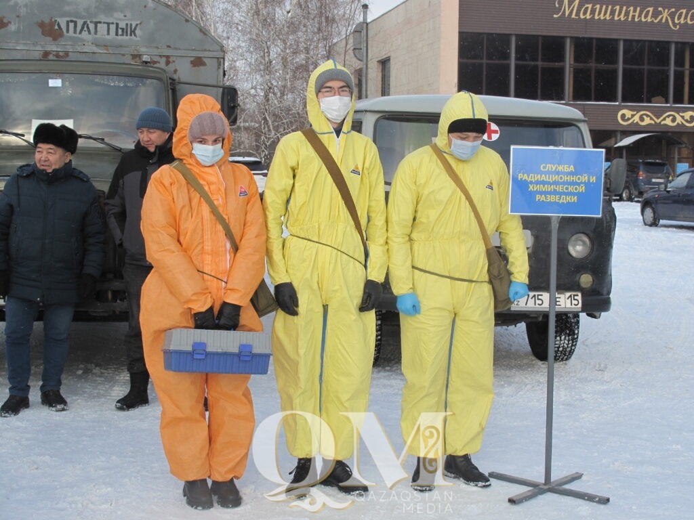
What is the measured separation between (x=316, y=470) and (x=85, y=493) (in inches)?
43.6

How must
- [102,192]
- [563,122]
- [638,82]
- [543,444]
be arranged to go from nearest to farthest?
1. [543,444]
2. [102,192]
3. [563,122]
4. [638,82]

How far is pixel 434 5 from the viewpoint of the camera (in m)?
37.2

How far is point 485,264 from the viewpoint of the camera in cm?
439

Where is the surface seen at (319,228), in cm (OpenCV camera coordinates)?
(-13, -15, 410)

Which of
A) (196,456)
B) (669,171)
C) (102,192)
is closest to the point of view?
(196,456)

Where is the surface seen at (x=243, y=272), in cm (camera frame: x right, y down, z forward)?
(-47, 6, 392)

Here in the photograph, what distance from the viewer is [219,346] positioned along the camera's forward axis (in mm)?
3768

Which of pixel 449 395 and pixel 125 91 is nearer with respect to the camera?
pixel 449 395

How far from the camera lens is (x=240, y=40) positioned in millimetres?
31641

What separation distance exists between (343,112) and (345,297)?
0.90 m

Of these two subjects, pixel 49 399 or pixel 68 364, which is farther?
pixel 68 364

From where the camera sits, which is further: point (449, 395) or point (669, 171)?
point (669, 171)

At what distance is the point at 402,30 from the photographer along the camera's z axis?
40.5m

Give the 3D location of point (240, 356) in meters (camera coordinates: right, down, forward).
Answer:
(-0.46, 0.42, 3.78)

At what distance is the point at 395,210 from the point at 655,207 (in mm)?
17636

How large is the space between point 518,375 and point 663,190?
602 inches

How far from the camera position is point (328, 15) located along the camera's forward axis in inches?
1299

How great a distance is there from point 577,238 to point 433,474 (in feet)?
9.60

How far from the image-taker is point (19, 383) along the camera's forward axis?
5.55 meters

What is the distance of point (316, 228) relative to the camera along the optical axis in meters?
4.10

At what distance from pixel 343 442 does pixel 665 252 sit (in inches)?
490

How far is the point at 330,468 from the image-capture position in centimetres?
421
